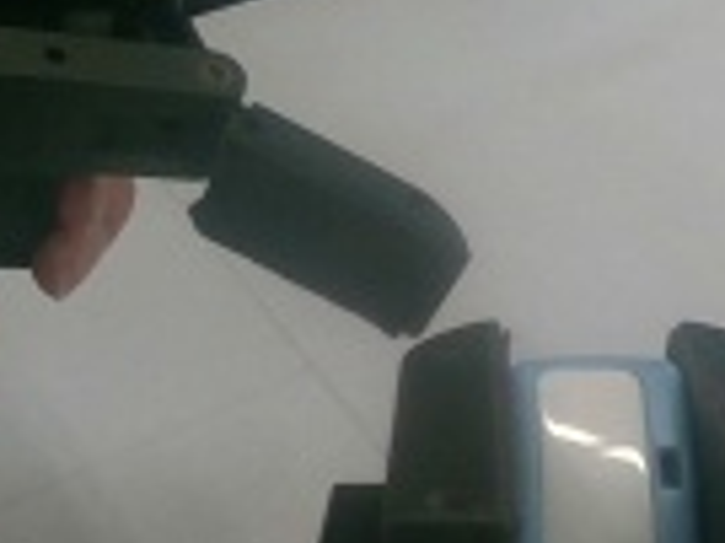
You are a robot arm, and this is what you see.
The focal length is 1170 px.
Operator: Which is further into the scene, the point at 303,99 or the point at 480,508? Reply in plain English.
Robot: It's the point at 303,99.
Operator: Which is further into the scene, the point at 196,147 or the point at 486,438? Reply in plain English.
Robot: It's the point at 196,147.
Operator: Which is further into the scene, the point at 206,368 or the point at 448,443? Reply in plain English.
Robot: It's the point at 206,368.
Operator: Range to the point at 668,271? Round it. Reply in plain English.
Robot: It's about 33 centimetres away.
